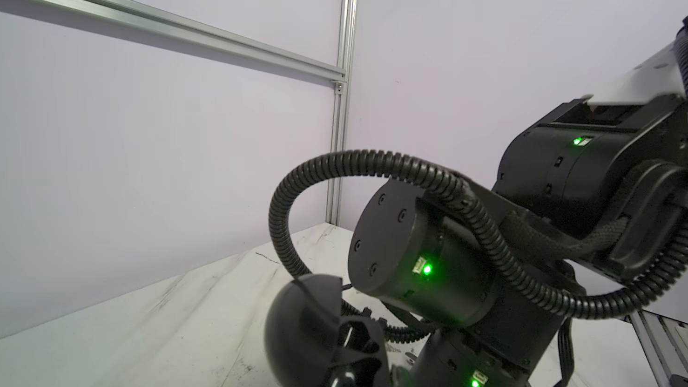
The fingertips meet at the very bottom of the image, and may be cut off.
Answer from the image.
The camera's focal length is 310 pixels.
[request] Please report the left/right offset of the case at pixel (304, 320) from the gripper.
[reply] 0.013 m left.
